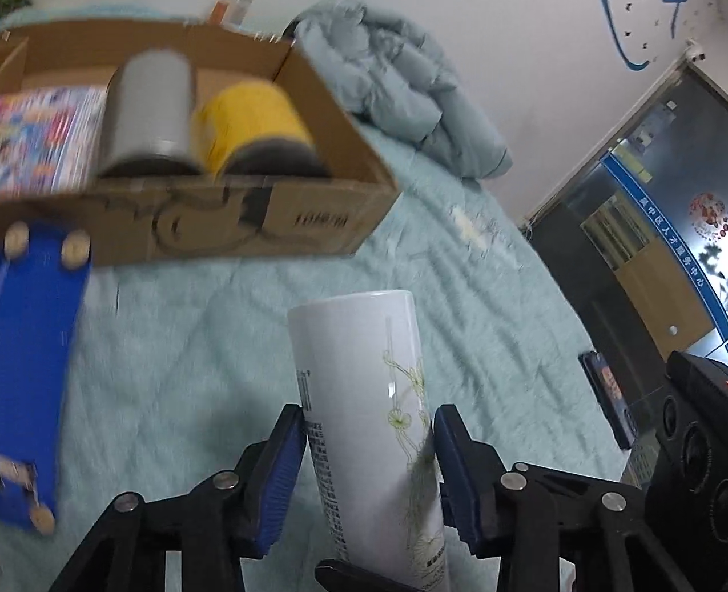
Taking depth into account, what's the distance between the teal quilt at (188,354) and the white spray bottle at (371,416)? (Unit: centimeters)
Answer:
15.8 centimeters.
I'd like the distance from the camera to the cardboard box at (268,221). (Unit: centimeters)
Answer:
25.4 centimeters.
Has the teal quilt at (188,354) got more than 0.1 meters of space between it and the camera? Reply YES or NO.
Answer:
YES.
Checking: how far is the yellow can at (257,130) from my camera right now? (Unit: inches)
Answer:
9.0 inches.
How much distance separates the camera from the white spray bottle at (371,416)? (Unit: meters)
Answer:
0.099 meters.
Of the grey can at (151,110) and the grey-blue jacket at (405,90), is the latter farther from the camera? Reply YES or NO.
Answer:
YES.
